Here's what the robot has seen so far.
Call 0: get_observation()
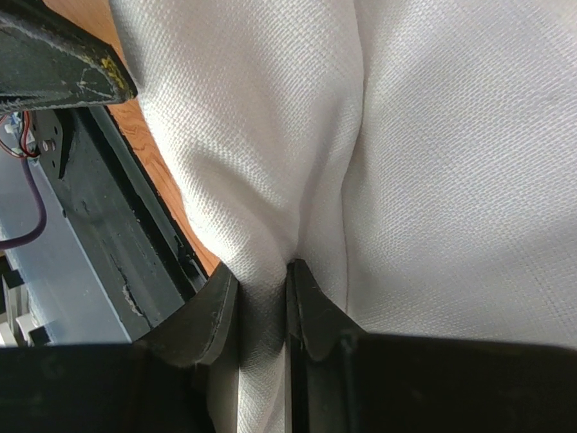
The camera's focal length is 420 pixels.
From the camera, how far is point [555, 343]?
10.5 centimeters.
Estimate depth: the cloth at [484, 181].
10.4 centimeters.
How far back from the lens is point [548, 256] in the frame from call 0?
10.0 centimeters.
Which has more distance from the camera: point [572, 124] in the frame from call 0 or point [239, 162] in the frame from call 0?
Point [239, 162] in the frame from call 0.
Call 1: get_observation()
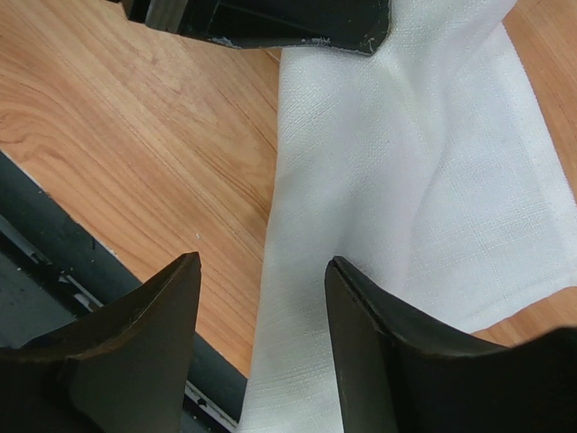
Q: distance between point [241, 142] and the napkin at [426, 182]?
8.2 centimeters.
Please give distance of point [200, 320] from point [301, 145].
10.2 centimeters.
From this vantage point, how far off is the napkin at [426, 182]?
18.4 centimeters.
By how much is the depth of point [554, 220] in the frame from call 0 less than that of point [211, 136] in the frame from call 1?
8.3 centimeters.
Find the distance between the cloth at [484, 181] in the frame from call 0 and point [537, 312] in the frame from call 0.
3.5 centimeters.
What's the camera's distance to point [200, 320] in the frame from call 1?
20.7 centimeters.
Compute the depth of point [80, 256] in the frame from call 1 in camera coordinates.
21.3 centimeters.
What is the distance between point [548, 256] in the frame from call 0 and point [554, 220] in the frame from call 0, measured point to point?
0.9 centimeters.
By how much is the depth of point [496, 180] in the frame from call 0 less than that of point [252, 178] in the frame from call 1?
8.3 centimeters.
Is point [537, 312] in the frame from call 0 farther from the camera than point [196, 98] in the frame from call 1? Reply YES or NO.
NO.
